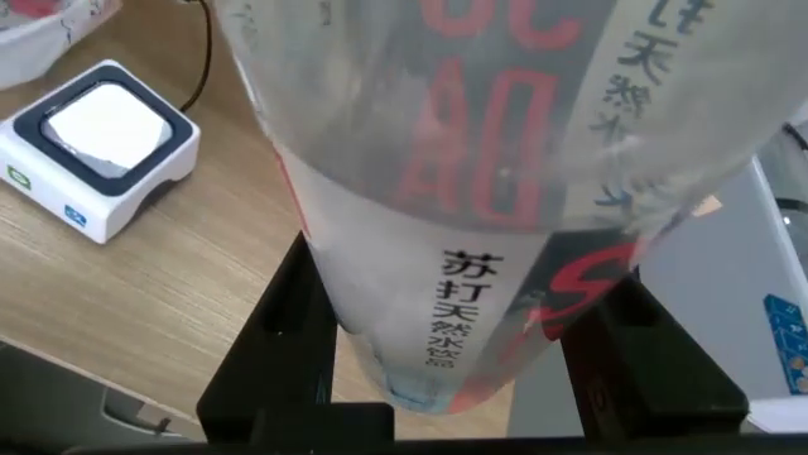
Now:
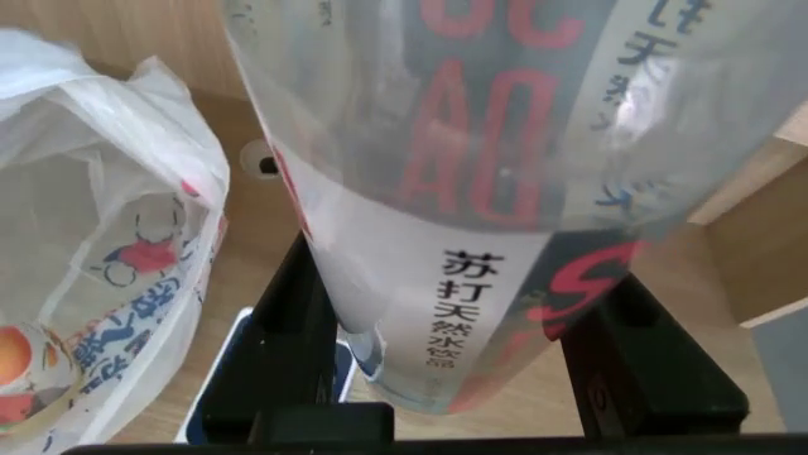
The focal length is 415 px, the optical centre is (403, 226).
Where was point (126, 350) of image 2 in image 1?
out of view
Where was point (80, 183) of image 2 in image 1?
out of view
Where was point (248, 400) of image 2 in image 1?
on the gripper
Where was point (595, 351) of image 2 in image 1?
on the gripper
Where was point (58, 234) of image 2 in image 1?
out of view
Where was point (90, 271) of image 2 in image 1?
out of view
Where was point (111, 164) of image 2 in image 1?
out of view
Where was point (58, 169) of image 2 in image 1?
out of view
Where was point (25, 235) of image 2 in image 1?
out of view
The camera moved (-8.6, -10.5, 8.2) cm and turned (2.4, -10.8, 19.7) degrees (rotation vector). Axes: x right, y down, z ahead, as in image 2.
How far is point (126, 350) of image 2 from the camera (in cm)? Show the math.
In image 1: out of view, so can't triangulate
Depth by eye ~ 32.7 cm
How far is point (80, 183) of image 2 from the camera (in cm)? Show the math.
In image 1: out of view, so can't triangulate
Depth by eye ~ 39.5 cm
